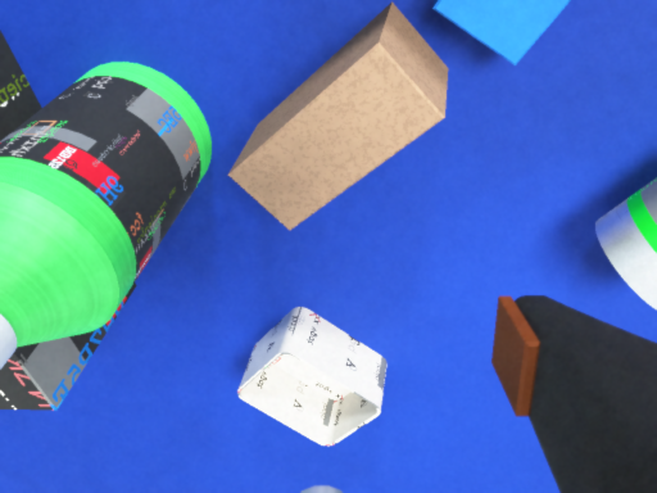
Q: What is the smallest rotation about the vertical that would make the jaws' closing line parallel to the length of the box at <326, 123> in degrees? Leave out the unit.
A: 44
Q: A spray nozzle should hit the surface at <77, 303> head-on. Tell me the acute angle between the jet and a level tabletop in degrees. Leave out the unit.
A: 37
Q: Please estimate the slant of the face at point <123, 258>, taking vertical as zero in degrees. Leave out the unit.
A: 0
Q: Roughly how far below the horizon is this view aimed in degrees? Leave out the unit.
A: 50
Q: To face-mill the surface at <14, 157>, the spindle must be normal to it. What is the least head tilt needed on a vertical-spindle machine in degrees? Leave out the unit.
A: 89
